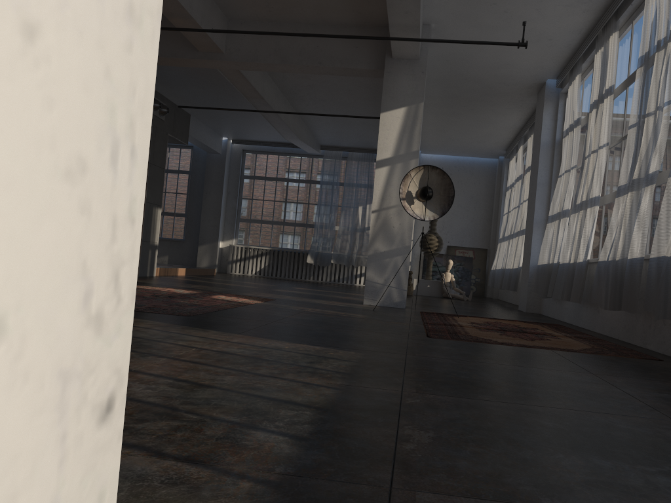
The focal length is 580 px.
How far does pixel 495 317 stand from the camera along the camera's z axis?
25.3ft

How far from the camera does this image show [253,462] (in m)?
1.43

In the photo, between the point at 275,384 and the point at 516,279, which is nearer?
the point at 275,384

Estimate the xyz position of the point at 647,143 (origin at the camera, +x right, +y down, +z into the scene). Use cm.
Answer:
(275, -116, 557)

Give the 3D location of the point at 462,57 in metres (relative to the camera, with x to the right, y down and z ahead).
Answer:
(1.61, -3.27, 9.18)

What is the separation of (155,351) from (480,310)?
7.15 m

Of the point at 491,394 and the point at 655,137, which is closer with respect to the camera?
the point at 491,394

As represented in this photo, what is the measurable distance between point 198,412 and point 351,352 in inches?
66.0

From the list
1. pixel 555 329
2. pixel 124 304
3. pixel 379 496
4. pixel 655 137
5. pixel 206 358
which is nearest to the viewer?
pixel 124 304

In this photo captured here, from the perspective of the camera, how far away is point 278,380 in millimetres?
2426

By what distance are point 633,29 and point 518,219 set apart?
6.01m

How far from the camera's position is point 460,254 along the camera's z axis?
55.0ft

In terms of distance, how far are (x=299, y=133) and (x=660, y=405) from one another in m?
12.3

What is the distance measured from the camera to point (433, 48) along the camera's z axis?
891 cm

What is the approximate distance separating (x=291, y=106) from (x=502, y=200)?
20.8 feet

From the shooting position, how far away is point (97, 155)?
1.09 feet

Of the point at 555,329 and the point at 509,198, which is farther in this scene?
the point at 509,198

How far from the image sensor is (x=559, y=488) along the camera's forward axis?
4.70ft

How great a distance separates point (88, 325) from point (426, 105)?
12.2m

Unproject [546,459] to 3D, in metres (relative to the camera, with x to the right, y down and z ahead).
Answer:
(0.54, 0.56, 1.67)

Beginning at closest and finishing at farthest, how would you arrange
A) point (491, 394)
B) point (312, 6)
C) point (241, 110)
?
1. point (491, 394)
2. point (312, 6)
3. point (241, 110)

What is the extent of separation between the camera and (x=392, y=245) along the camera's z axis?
8.08m

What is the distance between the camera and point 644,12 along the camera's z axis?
239 inches
